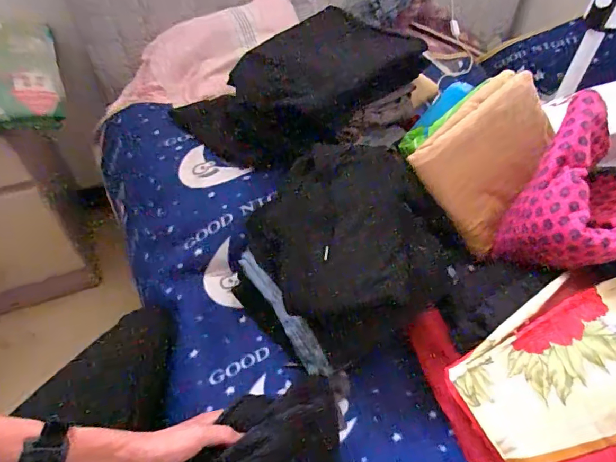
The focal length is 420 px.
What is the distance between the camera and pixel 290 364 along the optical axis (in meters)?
0.67

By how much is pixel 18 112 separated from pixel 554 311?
116.0cm

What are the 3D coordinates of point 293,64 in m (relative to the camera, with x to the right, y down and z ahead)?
(-0.027, -0.333, 0.843)

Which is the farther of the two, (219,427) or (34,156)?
(34,156)

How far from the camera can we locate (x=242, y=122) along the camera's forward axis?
3.024 ft

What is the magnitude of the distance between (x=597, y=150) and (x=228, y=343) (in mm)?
732

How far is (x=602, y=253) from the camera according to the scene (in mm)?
575

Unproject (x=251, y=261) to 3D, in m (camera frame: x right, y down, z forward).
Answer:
(-0.094, 0.052, 0.724)

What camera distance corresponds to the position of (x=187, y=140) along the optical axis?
956 millimetres

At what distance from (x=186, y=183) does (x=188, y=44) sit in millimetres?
548

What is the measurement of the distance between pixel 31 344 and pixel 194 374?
0.94m

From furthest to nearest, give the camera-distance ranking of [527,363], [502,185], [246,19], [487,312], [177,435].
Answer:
[246,19]
[502,185]
[487,312]
[527,363]
[177,435]

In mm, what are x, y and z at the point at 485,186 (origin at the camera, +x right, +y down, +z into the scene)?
(328, -82, 743)

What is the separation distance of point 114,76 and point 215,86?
1.161ft

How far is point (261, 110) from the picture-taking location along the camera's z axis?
893 millimetres

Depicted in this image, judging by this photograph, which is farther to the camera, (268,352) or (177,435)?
(268,352)

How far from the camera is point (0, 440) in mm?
414

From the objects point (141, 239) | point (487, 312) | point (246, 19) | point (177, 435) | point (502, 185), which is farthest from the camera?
point (246, 19)

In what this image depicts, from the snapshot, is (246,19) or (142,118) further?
(246,19)

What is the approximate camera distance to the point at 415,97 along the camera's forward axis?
2.716 ft

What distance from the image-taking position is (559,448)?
19.52 inches

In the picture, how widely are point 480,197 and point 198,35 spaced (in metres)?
0.90

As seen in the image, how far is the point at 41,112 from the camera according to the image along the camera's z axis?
1020 mm
